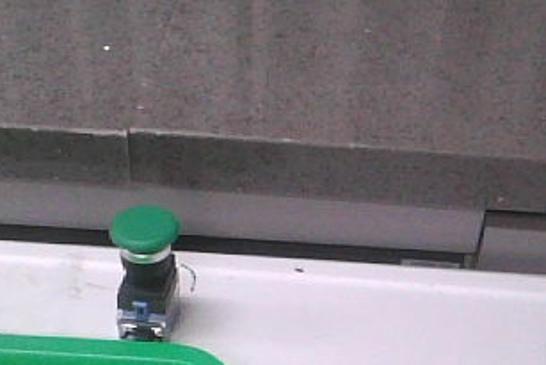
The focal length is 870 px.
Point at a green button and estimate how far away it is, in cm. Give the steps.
Location: (144, 230)
Endpoints: (111, 229), (178, 229)
Apparent size = 178 − 111 = 67 px
Actual size ≈ 3.7 cm
Depth = focal length × actual size / apparent size = 870 × 3.7 / 67 = 48.0 cm
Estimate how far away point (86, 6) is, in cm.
67.8
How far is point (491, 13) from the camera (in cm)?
69.5
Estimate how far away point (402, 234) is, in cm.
57.7
